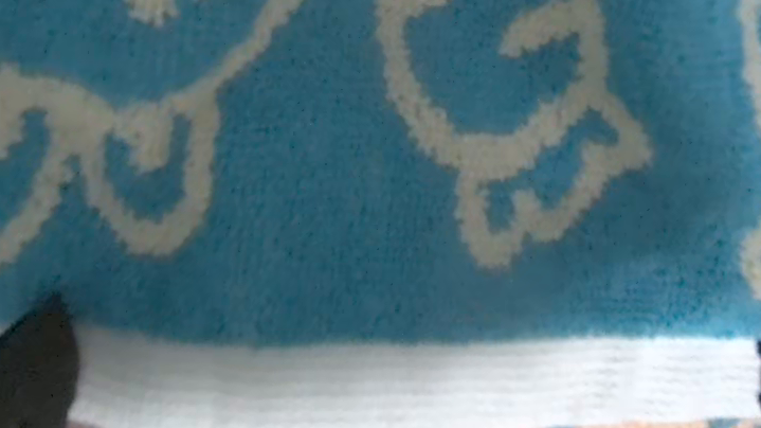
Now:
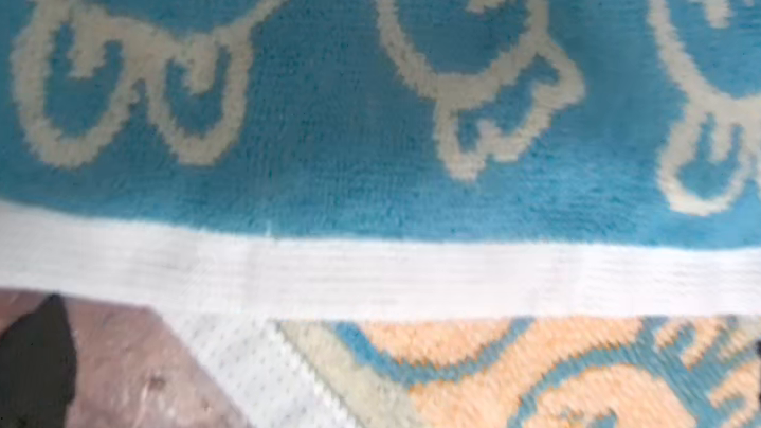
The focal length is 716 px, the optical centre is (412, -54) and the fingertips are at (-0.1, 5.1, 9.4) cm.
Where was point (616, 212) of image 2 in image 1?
[685, 299]
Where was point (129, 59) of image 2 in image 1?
[57, 130]
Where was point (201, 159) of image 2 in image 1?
[158, 248]
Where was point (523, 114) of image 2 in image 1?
[570, 182]
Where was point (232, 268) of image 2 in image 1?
[199, 381]
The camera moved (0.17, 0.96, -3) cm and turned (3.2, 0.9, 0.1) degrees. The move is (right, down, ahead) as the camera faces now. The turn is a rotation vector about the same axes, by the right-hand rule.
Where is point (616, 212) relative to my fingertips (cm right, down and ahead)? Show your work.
Same point in image 1: (685, 299)
Lens distortion: small
Corrected for the turn = (685, 299) rotated by (-3.2, -0.9, -0.1) degrees = (681, 347)
Disparity in y = 347 - 212 = 135 px
Pixels from centre = 347 - (-54) = 401 px
Depth = (focal length × move down - pixels from centre × move ahead) / disparity = (716 × 0.96 - 401 × (-3)) / 135 = (687.36 - (-1203)) / 135 = 1890.36 / 135 = 14.0 cm
Right of the camera ≈ 4.0 cm
Down from the camera ≈ 4.9 cm
From the fingertips = (right, down, depth) - fingertips = (4.0, 4.9, 14.0) - (-0.1, 5.1, 9.4) = (4.1, -0.2, 4.6) cm
Between the fingers? no
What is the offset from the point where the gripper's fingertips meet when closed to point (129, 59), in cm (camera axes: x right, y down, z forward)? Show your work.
Same point in image 1: (57, 130)
Lens distortion: small
Corrected for the turn = (57, 130) rotated by (-3.2, -0.9, -0.1) degrees = (37, 176)
Disparity in y = 176 - 59 = 117 px
Pixels from centre = 176 - (-54) = 230 px
Depth = (focal length × move down - pixels from centre × move ahead) / disparity = (716 × 0.96 - 230 × (-3)) / 117 = (687.36 - (-690)) / 117 = 1377.36 / 117 = 11.8 cm
Right of the camera ≈ -4.7 cm
Down from the camera ≈ 1.7 cm
From the fingertips = (right, down, depth) - fingertips = (-4.7, 1.7, 11.8) - (-0.1, 5.1, 9.4) = (-4.6, -3.4, 2.4) cm
Between the fingers? no
